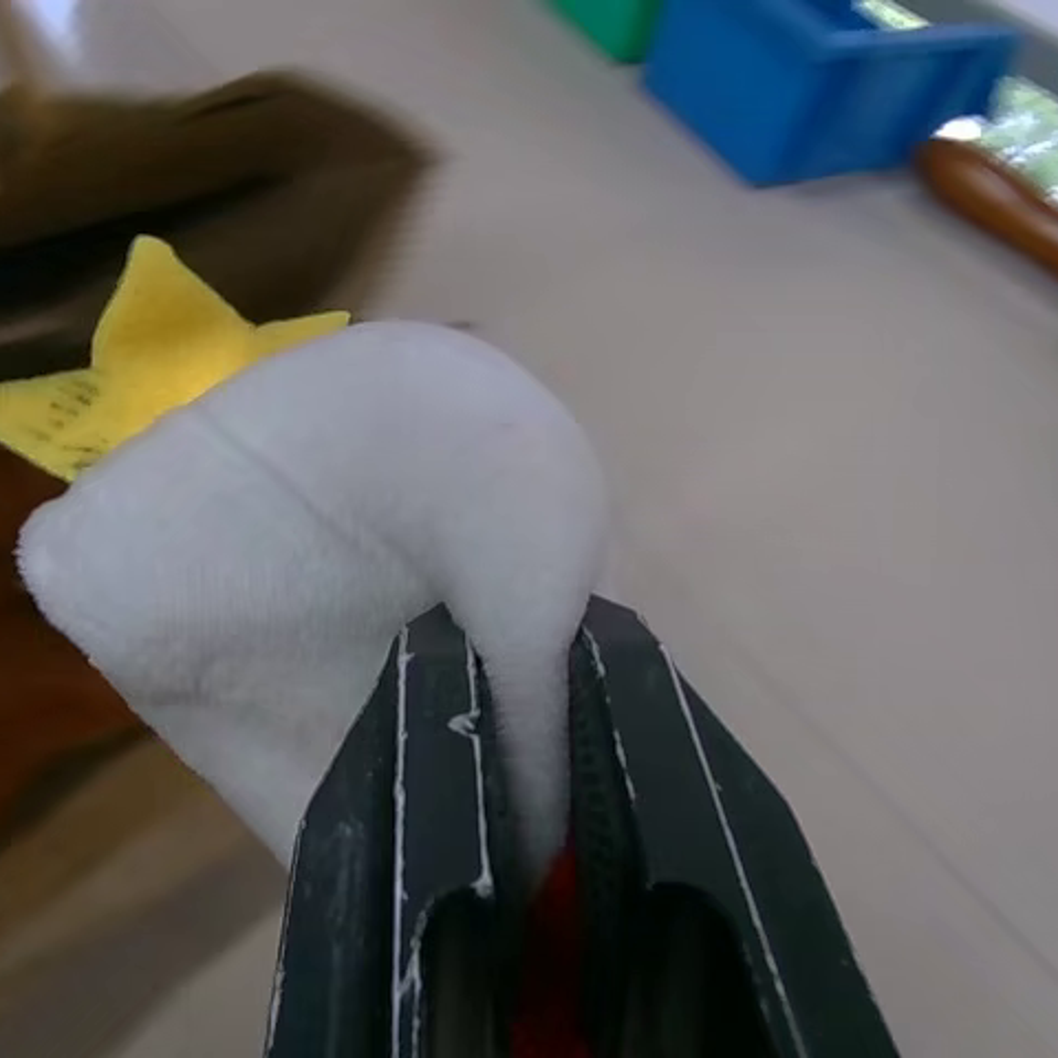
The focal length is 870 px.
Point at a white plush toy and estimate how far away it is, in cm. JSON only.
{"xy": [382, 472], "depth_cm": 9.1}
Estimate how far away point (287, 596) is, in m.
0.095
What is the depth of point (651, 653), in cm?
7.5
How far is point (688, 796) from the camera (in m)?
0.064
